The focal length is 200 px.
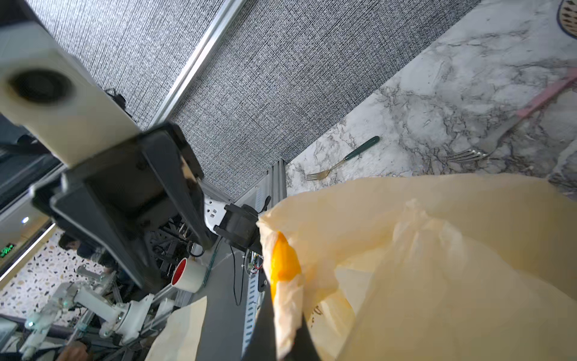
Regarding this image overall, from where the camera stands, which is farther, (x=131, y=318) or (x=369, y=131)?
(x=131, y=318)

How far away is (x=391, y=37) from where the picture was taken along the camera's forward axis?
1.786 ft

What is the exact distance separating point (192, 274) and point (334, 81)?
0.729m

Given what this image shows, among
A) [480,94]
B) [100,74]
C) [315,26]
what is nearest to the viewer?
[480,94]

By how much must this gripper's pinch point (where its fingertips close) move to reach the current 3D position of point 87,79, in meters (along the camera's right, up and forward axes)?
(-0.118, 0.104, 0.026)

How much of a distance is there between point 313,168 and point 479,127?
34.8 centimetres

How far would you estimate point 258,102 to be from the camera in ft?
2.124

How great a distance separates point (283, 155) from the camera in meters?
0.762

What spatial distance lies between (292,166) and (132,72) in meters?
0.534

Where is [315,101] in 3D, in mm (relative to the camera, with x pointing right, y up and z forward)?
(109, 220, 645)

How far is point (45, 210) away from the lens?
0.125m

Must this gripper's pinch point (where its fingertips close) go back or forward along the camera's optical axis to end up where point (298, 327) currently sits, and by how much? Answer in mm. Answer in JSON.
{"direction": "back", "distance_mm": 30}

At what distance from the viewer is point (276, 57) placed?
0.571 meters

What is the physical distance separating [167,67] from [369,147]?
1.907 feet

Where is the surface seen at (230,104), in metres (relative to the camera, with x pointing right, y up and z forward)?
(-0.164, 0.213, 0.650)

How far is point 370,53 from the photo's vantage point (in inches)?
22.34

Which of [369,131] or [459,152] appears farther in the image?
[369,131]

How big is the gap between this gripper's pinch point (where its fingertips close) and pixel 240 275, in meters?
0.521

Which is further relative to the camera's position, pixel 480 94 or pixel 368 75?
pixel 368 75

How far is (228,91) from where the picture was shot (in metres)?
0.626

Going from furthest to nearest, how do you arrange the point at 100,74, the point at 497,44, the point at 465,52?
the point at 100,74, the point at 465,52, the point at 497,44

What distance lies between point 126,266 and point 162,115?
0.616 meters

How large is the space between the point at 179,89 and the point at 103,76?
0.708 feet

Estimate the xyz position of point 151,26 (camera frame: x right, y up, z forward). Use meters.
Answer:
(-0.332, 0.354, 0.513)

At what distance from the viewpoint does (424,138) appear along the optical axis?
1.223ft

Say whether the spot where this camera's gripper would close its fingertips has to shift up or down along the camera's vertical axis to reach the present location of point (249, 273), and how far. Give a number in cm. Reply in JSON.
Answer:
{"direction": "down", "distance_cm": 19.0}

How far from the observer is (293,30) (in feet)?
1.751
